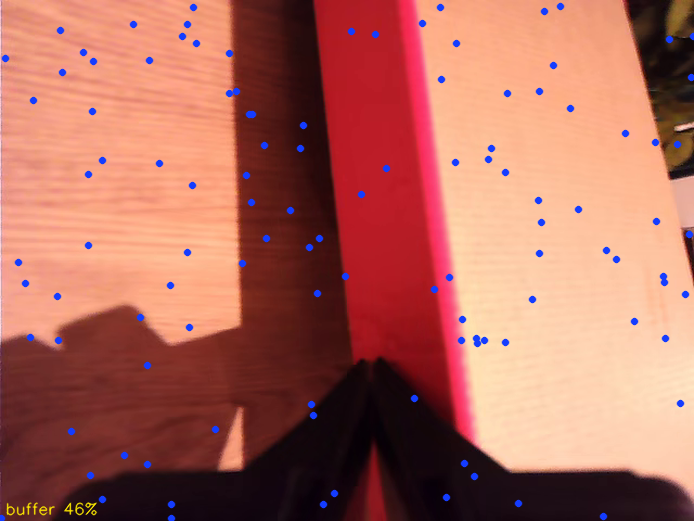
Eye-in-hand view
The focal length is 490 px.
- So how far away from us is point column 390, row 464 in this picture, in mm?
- 102mm
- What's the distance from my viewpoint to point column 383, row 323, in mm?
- 132mm
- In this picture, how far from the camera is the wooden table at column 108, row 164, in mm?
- 139mm
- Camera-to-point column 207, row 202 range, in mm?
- 168mm
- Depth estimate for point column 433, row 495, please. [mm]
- 67mm
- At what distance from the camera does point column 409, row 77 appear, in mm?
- 122mm
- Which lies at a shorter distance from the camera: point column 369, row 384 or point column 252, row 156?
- point column 369, row 384
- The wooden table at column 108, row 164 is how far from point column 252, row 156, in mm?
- 58mm
